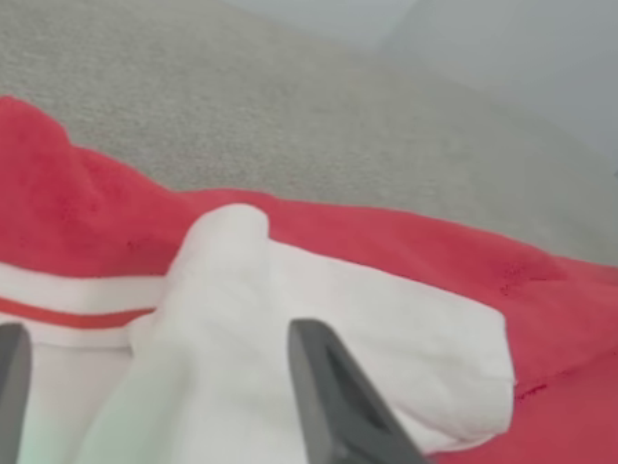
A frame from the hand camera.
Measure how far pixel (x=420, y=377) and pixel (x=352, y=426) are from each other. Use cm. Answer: ~9.5 cm
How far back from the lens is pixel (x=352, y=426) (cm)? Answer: The depth is 8.3 cm.
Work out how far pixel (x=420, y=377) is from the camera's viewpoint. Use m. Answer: It's roughly 0.174 m from the lens.
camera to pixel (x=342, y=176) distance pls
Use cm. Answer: I'd estimate 29.5 cm.
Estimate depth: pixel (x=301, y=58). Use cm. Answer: It's 35.4 cm away.
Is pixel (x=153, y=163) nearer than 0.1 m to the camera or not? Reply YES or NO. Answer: NO
